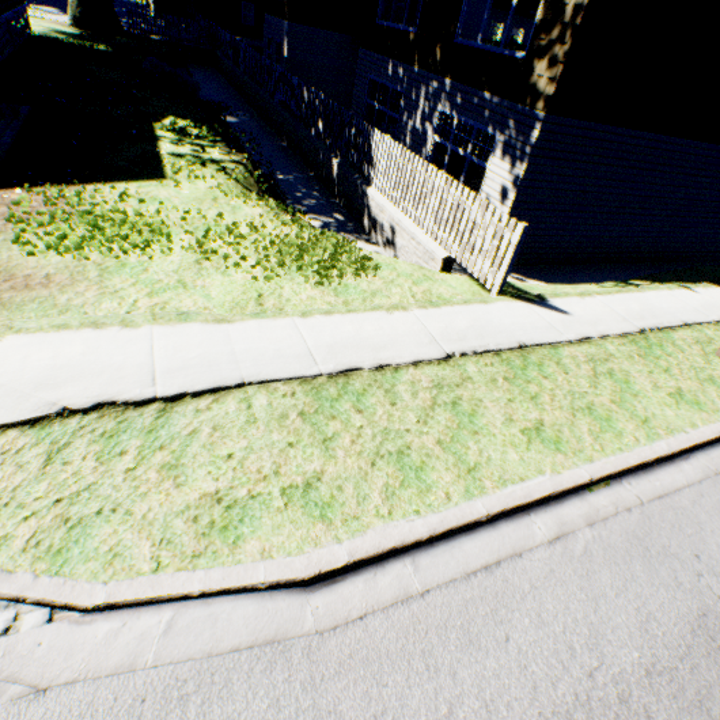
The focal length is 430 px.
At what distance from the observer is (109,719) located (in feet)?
8.06

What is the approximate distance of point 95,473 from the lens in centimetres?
354

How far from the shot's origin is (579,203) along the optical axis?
10.9 meters

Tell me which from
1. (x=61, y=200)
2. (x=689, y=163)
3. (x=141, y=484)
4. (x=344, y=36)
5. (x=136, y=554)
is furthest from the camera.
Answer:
(x=344, y=36)

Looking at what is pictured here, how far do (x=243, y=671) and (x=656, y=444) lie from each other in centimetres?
482

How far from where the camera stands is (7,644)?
266 cm

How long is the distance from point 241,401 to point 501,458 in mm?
2697

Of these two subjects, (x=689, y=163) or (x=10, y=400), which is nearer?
(x=10, y=400)

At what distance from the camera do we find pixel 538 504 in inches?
162

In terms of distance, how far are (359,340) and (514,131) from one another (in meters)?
7.31

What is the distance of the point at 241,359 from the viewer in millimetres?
4922

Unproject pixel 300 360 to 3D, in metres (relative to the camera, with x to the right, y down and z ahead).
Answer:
(-0.67, 0.01, 5.08)

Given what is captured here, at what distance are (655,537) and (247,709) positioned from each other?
149 inches

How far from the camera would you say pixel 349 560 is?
3.28m

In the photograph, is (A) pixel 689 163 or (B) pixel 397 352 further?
(A) pixel 689 163

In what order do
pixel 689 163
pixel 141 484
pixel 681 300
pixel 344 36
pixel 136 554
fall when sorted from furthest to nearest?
pixel 344 36, pixel 689 163, pixel 681 300, pixel 141 484, pixel 136 554

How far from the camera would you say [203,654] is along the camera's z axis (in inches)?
108

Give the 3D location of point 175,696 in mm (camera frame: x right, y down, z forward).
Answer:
(-1068, 1965, 2572)

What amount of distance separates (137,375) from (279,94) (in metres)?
16.7

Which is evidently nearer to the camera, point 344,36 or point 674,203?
point 674,203

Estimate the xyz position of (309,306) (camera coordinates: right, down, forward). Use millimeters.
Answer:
(-706, -760, 6219)

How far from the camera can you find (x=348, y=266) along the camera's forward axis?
743cm

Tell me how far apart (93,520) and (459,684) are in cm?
281
